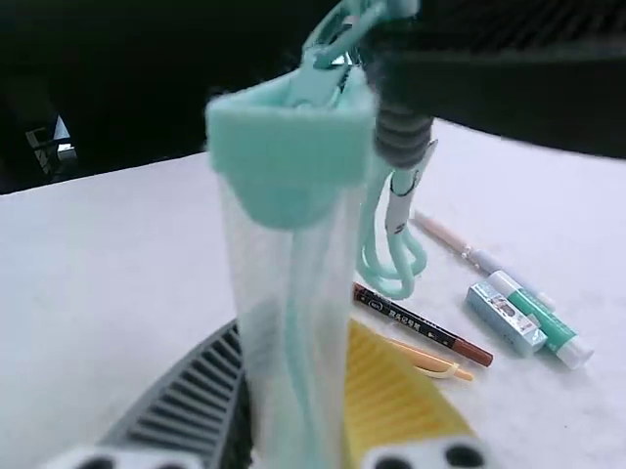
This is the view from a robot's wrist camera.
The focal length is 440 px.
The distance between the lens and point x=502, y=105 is 6.4 cm.
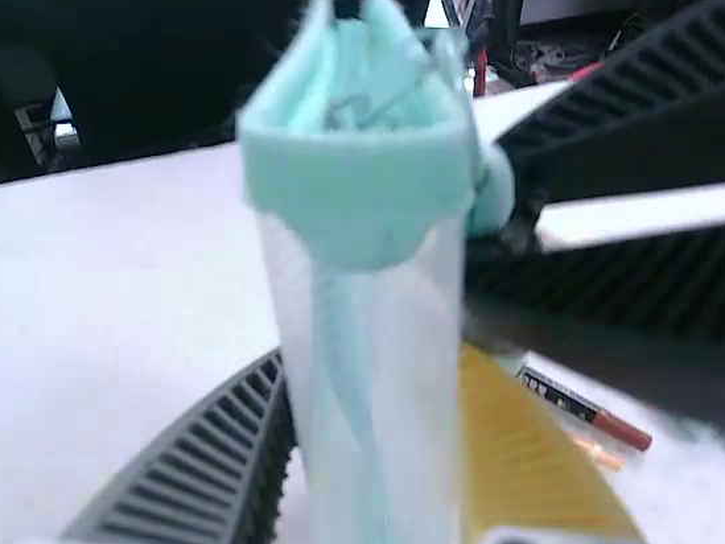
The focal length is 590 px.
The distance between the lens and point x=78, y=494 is 25.7 cm.
